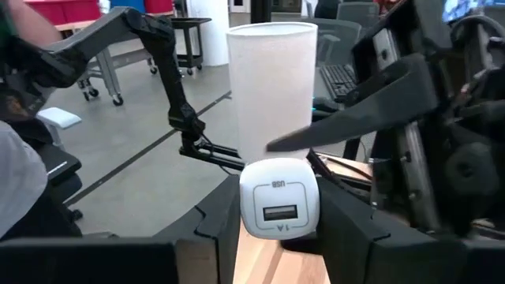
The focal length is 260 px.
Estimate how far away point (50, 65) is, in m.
0.43
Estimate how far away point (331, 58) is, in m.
1.73
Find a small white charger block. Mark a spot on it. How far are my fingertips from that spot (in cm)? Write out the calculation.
Where the fingertips would meet: at (277, 187), depth ≈ 10.9 cm
Small white charger block: at (278, 207), depth ≈ 9.4 cm
Ahead = object depth - fingertip depth = 9.4 - 10.9 = -1.5 cm
Right of the fingertips ≈ -0.1 cm
Down from the fingertips ≈ 0.5 cm
Total distance = sqrt(ahead^2 + right^2 + down^2) = sqrt((-1.5)^2 + (-0.1)^2 + 0.5^2) = 1.6 cm
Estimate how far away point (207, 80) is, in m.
4.22
